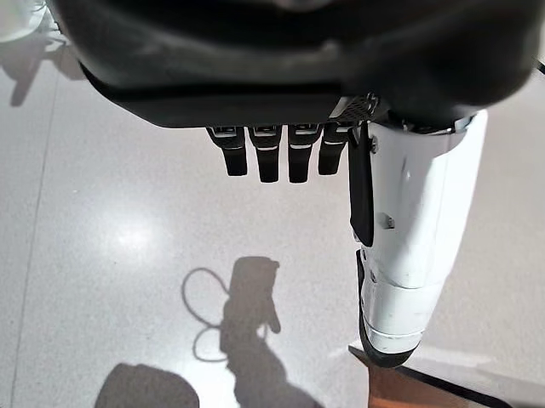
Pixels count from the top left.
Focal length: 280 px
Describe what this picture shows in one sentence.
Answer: A black and white robot hand with its thumb and four fingertips in view is held over a pale, shiny surface with shadows on it.
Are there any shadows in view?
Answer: Yes, there are dark shadows on the pale surface.
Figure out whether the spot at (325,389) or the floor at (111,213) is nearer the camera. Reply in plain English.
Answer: I'd say the spot at (325,389).
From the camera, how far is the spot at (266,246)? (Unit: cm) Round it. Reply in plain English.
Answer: It's roughly 59cm from the lens.
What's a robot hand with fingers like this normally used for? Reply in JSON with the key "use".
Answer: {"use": "grasping and handling objects"}
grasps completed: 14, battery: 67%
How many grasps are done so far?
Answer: 14 grasps have been completed so far.
